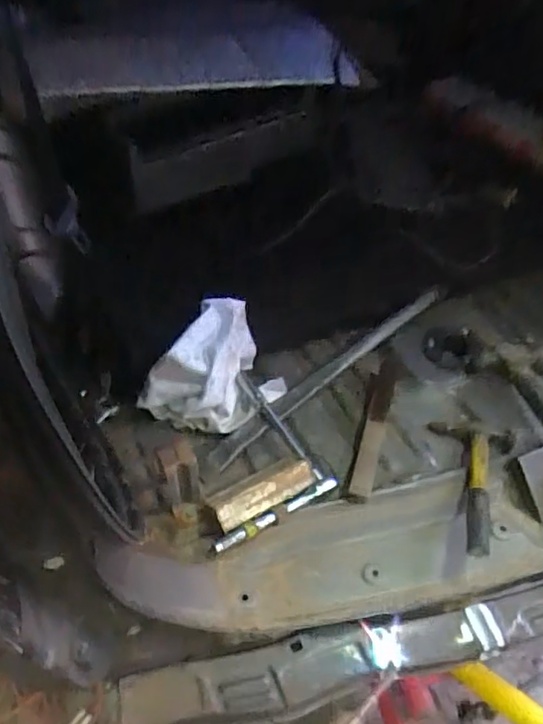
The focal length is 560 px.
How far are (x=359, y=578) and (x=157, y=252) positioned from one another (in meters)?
0.561

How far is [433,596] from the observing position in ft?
2.139

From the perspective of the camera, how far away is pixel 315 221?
3.065 feet

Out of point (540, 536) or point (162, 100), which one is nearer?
point (540, 536)

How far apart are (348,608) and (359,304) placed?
0.523m

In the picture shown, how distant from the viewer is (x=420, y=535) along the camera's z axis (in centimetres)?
70.9

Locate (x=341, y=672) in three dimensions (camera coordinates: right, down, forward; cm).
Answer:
(8.2, 36.4, 60.5)

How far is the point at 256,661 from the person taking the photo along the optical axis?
1.981ft

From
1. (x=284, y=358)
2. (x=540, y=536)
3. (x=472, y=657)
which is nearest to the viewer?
(x=472, y=657)

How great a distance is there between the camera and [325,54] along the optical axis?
1117 millimetres

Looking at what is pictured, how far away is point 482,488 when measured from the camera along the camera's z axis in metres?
0.723

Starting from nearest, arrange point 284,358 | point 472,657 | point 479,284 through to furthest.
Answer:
point 472,657 < point 284,358 < point 479,284

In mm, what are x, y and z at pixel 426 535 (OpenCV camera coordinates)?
(192, 226, 708)

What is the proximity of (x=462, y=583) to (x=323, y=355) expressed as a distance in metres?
0.413

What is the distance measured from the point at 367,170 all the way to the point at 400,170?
67mm

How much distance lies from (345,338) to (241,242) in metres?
0.228

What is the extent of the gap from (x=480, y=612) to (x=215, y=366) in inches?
18.24

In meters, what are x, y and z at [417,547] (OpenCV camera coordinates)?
(0.178, 0.237, 0.693)

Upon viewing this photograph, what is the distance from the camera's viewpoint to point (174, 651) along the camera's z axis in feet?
1.929

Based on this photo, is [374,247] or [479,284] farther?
[479,284]

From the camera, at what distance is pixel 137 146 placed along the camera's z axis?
0.929 metres

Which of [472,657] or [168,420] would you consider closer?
[472,657]

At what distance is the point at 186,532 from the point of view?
2.242ft
